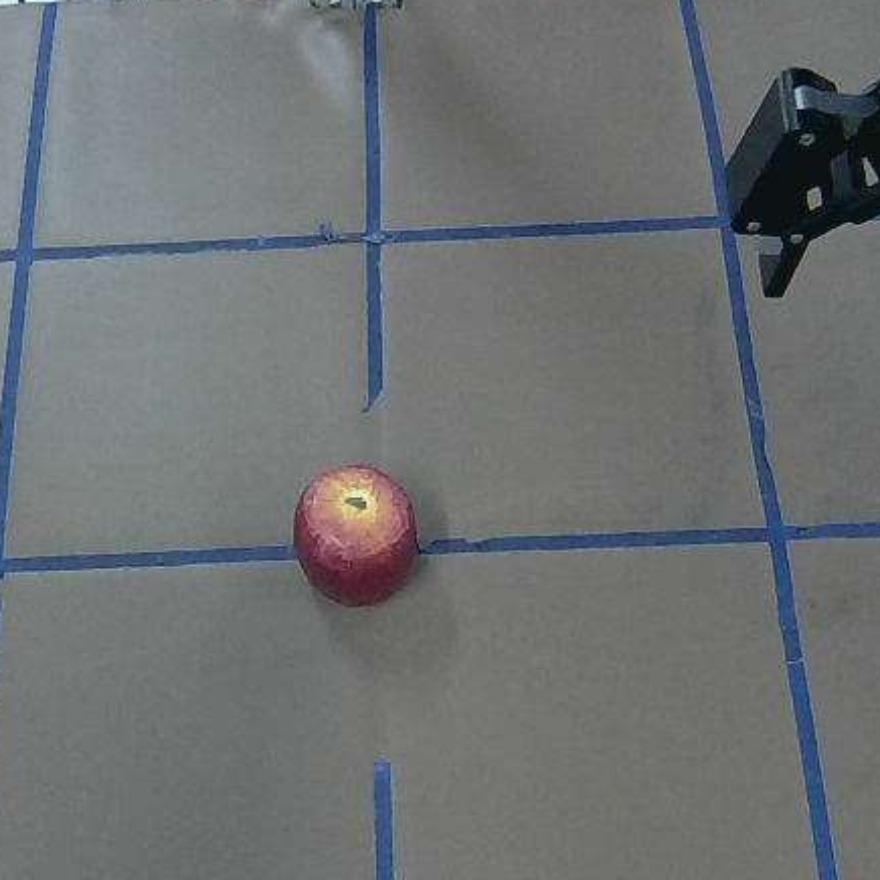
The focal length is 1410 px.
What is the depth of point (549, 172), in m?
0.996
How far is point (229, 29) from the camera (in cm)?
106.9
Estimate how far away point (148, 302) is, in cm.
97.2
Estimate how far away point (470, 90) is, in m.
1.034
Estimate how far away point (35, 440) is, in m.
0.933
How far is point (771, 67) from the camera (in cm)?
102.7
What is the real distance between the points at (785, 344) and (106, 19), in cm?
57.0
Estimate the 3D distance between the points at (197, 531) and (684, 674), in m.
0.313
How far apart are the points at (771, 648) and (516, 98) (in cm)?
45.3
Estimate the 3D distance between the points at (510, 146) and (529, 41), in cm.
10.1
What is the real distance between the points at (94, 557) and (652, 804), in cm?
37.4
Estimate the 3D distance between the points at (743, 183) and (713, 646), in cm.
39.2
